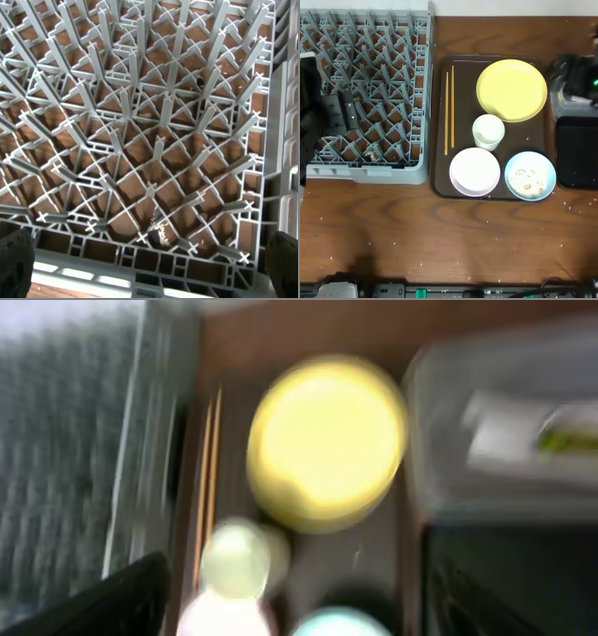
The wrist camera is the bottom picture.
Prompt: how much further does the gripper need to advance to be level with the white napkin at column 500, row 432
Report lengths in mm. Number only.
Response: 208

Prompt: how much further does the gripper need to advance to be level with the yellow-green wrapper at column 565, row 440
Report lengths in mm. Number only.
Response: 185

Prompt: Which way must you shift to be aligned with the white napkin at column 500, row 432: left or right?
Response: right

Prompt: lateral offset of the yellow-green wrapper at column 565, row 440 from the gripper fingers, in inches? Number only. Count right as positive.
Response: 9.5

